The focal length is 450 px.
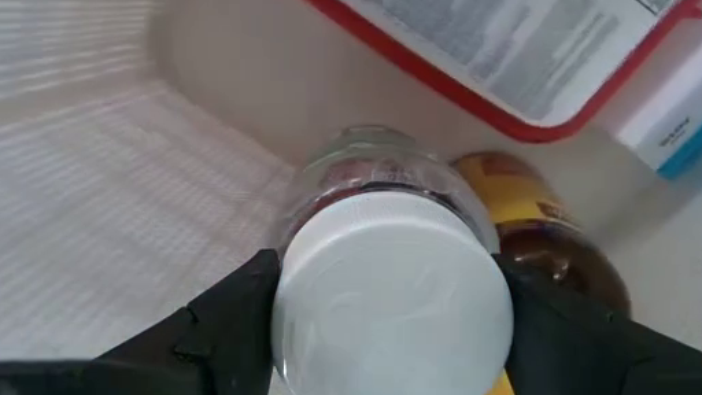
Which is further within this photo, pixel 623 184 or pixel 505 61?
pixel 623 184

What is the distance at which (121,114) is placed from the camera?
20.4 cm

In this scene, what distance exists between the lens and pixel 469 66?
5.87 inches

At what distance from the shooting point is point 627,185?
23.9cm

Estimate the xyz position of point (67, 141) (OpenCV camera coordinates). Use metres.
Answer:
(-0.112, -0.022, 0.174)

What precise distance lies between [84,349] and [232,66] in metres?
0.162

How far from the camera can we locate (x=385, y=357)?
0.291ft

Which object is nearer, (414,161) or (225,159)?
(414,161)

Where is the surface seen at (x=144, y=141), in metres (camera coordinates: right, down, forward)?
(-0.093, -0.025, 0.201)

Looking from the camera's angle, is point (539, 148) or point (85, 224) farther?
point (539, 148)

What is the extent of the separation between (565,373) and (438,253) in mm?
30

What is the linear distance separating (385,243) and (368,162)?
38 millimetres

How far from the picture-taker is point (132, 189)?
0.578ft

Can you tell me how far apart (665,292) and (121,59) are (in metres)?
0.269

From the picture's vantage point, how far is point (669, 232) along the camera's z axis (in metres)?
0.215

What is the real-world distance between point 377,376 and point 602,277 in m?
0.109

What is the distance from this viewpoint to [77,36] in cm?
17.1

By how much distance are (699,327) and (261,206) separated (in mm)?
192

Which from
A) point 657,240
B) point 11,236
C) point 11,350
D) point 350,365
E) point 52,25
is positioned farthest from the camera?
point 657,240

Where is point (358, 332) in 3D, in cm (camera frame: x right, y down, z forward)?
(0.2, 2.7, 8.7)

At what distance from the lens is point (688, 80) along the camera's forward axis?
0.211 meters

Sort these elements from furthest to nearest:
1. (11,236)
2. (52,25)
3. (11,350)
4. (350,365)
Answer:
(52,25) → (11,236) → (11,350) → (350,365)

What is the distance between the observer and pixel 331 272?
8.5cm
